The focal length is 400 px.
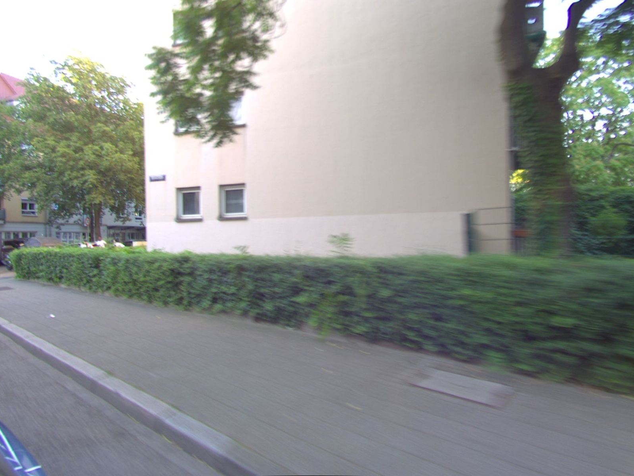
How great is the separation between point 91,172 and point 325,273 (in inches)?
851

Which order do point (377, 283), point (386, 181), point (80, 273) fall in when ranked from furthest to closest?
1. point (80, 273)
2. point (386, 181)
3. point (377, 283)

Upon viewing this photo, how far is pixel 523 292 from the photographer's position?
3.82 meters

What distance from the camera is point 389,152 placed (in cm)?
1061

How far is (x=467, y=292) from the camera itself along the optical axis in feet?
13.6

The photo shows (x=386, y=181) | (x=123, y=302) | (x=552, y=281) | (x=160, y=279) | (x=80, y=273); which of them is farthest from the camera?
(x=80, y=273)

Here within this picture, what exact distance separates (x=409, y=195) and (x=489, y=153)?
85.6 inches

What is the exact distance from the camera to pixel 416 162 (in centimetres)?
1033

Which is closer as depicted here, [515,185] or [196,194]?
[515,185]

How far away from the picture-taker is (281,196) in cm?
1160

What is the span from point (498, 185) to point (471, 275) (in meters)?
6.49

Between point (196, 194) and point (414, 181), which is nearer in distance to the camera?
point (414, 181)

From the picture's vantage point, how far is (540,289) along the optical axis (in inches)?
148

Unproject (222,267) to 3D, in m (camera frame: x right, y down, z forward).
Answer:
(-1.70, 0.52, 7.12)

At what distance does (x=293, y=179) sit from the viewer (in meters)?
11.5

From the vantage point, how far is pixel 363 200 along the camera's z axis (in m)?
10.8

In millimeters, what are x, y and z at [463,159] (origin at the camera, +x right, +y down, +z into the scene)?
(3715, -1925, 10014)

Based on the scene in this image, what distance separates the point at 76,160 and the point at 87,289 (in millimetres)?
14781

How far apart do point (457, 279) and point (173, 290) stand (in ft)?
19.9

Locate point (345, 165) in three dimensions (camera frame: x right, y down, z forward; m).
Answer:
(0.78, -1.95, 10.99)

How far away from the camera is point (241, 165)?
11997mm

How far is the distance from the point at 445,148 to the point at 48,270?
533 inches

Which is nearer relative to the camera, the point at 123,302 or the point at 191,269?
the point at 191,269
